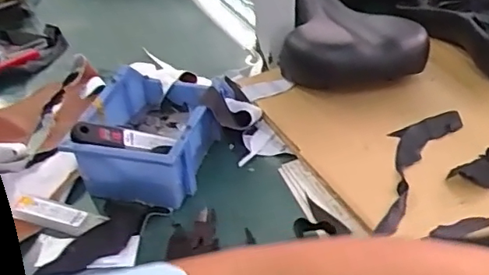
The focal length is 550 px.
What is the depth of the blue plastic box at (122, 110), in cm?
60.5
